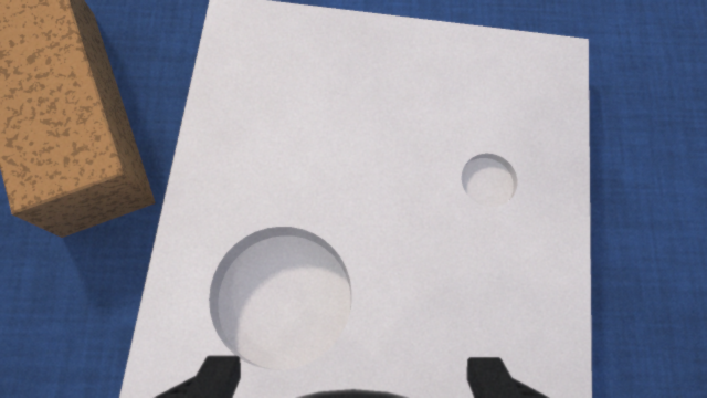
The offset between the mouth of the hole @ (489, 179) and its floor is 0.5 cm.
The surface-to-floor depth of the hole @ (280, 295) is 1.6 cm.
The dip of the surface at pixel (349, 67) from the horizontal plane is 0°.
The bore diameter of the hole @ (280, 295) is 5.3 cm.
